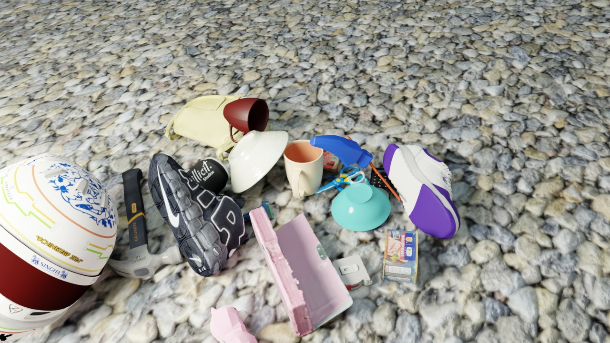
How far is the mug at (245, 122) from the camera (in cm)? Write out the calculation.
Edge pixels: (223, 115), (268, 115)
Real size ≈ 10.6 cm
Size in pixels = 268 - 223 = 45 px
Focal length ≈ 440 px
Distance = focal length × real size / size in pixels = 440 × 10.6 / 45 = 103.6 cm
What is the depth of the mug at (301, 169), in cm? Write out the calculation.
Edge pixels: (301, 139), (301, 198)
Real size ≈ 12.6 cm
Size in pixels = 198 - 139 = 59 px
Distance = focal length × real size / size in pixels = 440 × 12.6 / 59 = 94.0 cm
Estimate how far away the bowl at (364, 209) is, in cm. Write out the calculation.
Edge pixels: (331, 206), (390, 206)
Real size ≈ 12.1 cm
Size in pixels = 390 - 331 = 59 px
Distance = focal length × real size / size in pixels = 440 × 12.1 / 59 = 90.2 cm
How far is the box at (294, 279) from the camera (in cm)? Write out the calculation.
Edge pixels: (260, 206), (312, 332)
Real size ≈ 24.0 cm
Size in pixels = √((312 - 260)² + (332 - 206)²) = 136 px
Distance = focal length × real size / size in pixels = 440 × 24.0 / 136 = 77.6 cm
